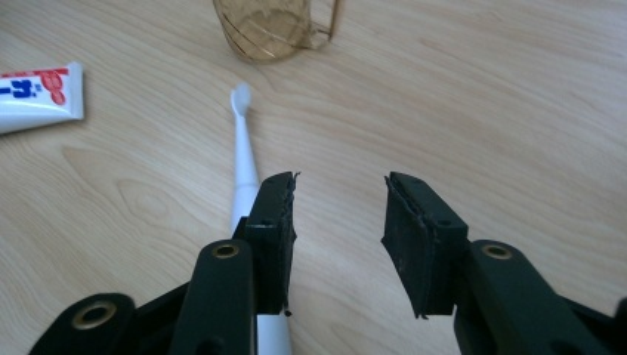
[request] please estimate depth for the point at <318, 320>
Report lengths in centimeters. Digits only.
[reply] 16.9
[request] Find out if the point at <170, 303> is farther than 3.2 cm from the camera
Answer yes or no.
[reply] yes
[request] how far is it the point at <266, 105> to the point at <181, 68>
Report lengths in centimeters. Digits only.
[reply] 8.4
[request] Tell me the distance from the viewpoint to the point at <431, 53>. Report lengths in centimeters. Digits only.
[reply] 25.7
